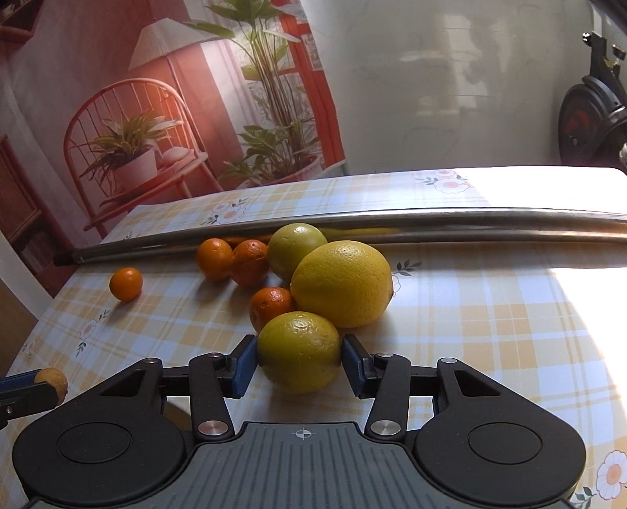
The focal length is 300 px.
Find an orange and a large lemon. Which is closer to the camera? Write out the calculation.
Orange: at (214, 255), depth ≈ 25.5 cm
Large lemon: at (343, 281), depth ≈ 16.3 cm
Depths: 16.3 < 25.5
Closer: large lemon
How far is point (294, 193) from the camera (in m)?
0.36
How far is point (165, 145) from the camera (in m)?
0.76
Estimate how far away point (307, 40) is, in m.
0.77
